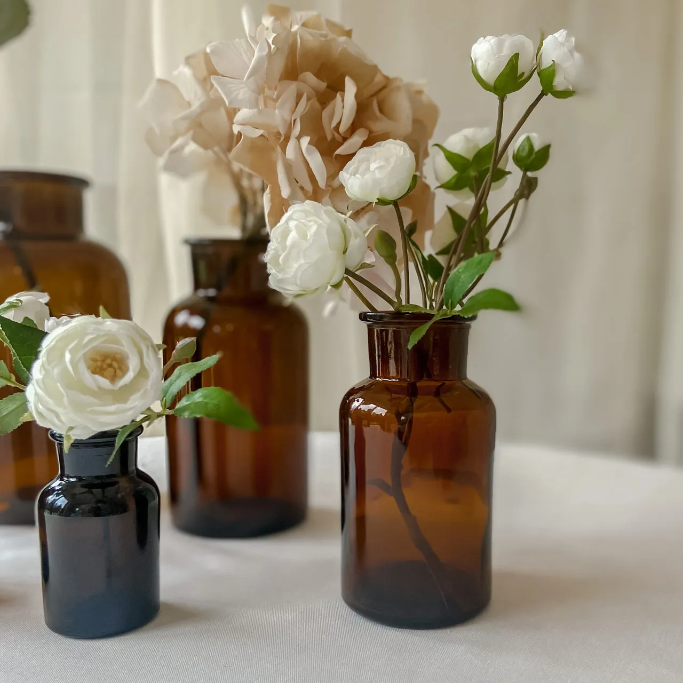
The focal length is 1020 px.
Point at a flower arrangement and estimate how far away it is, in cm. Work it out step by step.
Location: (393, 183)
Opposite edges: (287, 295), (582, 63)
Size in pixels = √((582 - 287)² + (295 - 63)²) = 375 px
Physical size ≈ 15.3 cm
Distance = focal length × physical size / size in pixels = 1020 × 15.3 / 375 = 41.6 cm
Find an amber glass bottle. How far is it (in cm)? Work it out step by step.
Location: (416, 479)
Opposite edges: (416, 316), (416, 627)
Size in pixels = 627 - 316 = 311 px
Physical size ≈ 13.4 cm
Distance = focal length × physical size / size in pixels = 1020 × 13.4 / 311 = 43.9 cm
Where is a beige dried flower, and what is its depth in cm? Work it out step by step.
Location: (316, 110)
Opposite edges: (217, 42), (432, 194)
Size in pixels = √((432 - 217)² + (194 - 42)²) = 263 px
Physical size ≈ 11.7 cm
Distance = focal length × physical size / size in pixels = 1020 × 11.7 / 263 = 45.4 cm
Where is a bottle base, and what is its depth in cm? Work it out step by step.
Location: (415, 597)
Opposite edges: (343, 593), (489, 601)
Size in pixels = √((489 - 343)² + (601 - 593)²) = 146 px
Physical size ≈ 6.3 cm
Distance = focal length × physical size / size in pixels = 1020 × 6.3 / 146 = 44.0 cm
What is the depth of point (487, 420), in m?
0.443
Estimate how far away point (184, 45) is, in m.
0.633
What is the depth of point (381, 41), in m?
0.699
